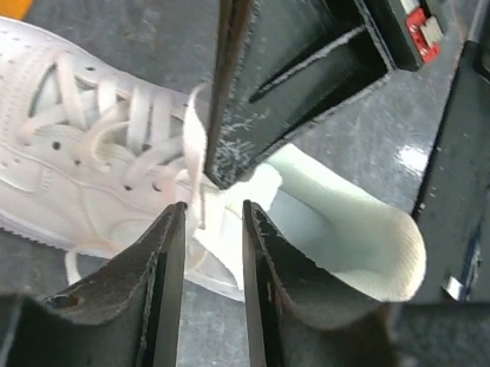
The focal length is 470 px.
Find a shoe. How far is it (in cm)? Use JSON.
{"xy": [63, 149], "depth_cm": 20.7}
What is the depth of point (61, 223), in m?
0.228
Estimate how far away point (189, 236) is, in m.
0.190
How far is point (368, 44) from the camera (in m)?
0.169
